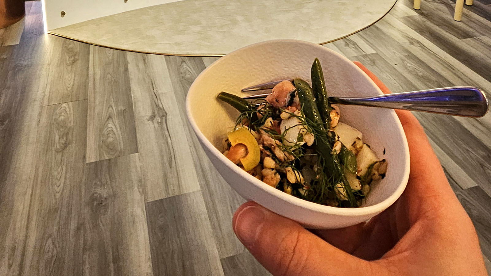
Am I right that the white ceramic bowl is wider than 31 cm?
No

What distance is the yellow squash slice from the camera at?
30.2 cm

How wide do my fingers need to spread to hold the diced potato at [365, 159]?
1.8 cm

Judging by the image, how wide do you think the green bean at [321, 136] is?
1.0 cm

